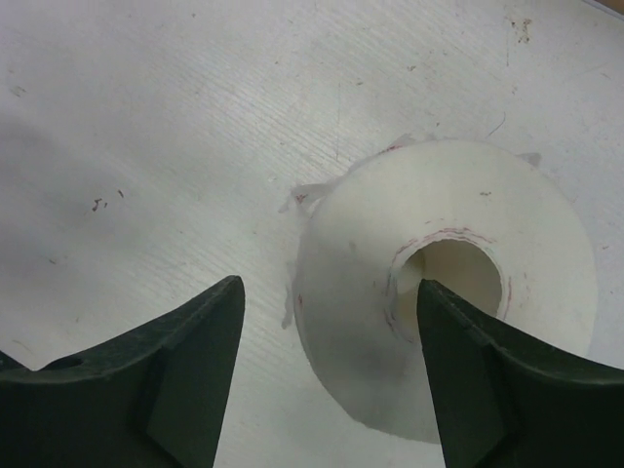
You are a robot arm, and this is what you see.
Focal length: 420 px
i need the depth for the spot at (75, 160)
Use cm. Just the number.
26.5
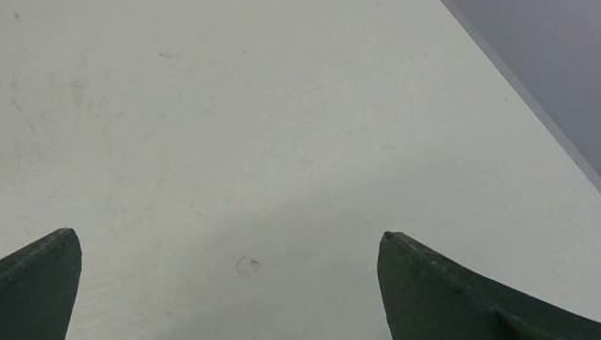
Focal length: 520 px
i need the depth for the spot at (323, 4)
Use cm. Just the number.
34.2
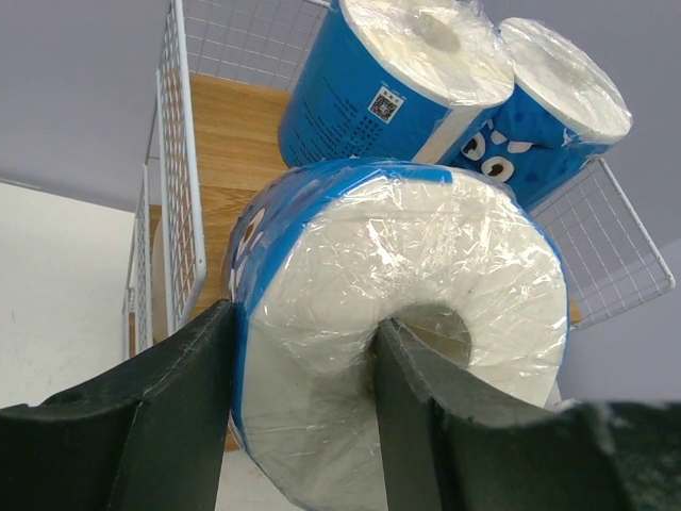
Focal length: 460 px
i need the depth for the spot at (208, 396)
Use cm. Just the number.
10.2
